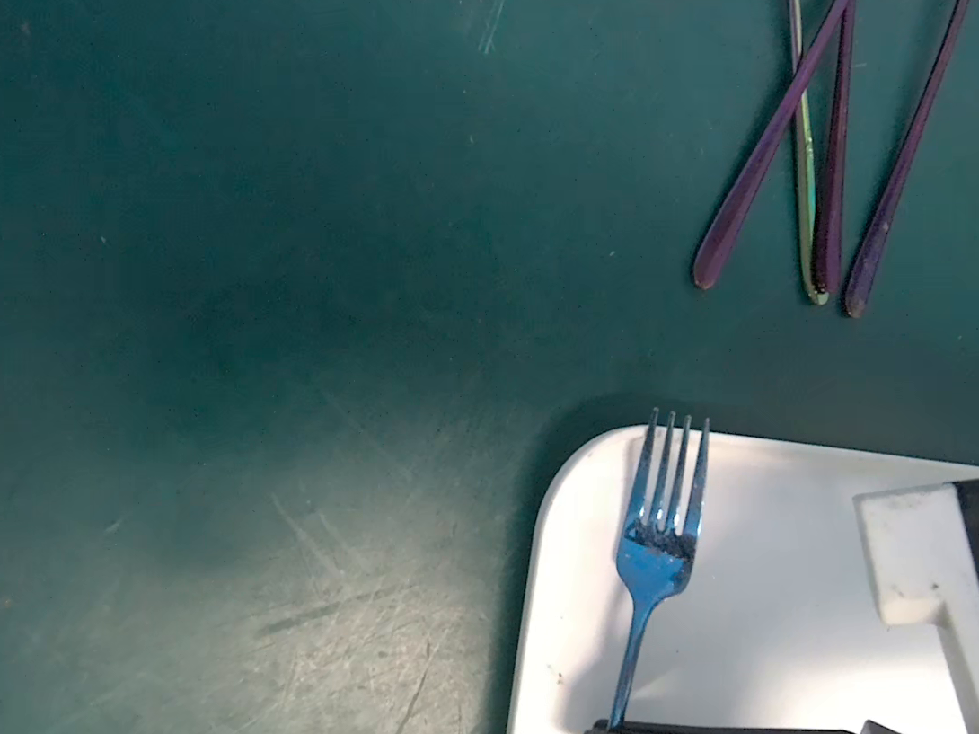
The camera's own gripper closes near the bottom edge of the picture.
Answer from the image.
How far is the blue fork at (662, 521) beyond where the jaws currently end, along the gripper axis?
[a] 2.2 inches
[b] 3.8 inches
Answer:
[b] 3.8 inches
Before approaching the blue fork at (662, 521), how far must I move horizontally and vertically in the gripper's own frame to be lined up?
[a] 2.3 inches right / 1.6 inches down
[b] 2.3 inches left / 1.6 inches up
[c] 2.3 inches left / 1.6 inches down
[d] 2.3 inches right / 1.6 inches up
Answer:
[a] 2.3 inches right / 1.6 inches down
